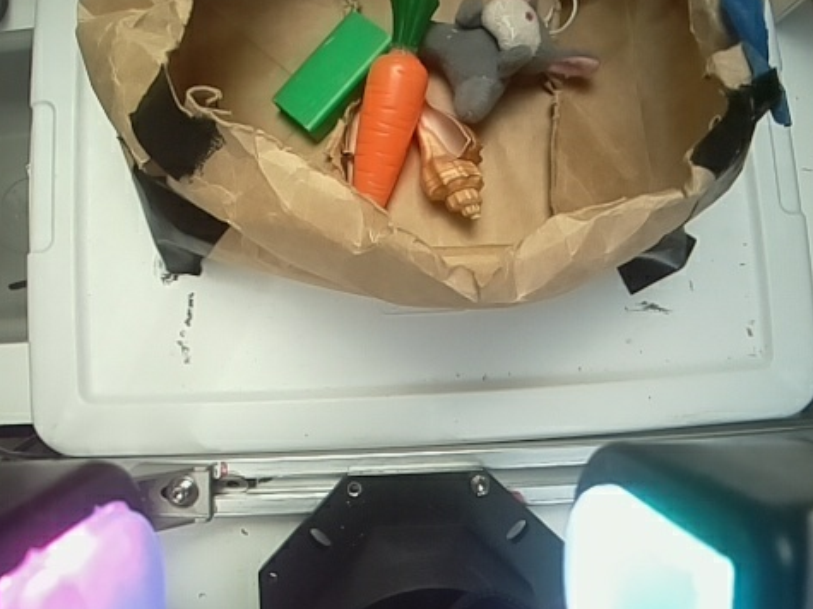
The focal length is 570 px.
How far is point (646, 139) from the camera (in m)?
0.285
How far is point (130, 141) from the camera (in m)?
0.183
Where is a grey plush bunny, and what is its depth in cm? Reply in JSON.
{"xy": [498, 40], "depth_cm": 25.5}
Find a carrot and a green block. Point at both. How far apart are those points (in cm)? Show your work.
Carrot: at (396, 88), depth ~ 25.5 cm
Green block: at (312, 100), depth ~ 27.1 cm
Gap across the image ~ 3.9 cm
Depth gap = 27.1 - 25.5 = 1.6 cm
Distance = sqrt(gap across the image**2 + depth gap**2) = sqrt(3.9**2 + 1.6**2) = 4.2 cm
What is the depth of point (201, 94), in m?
0.166
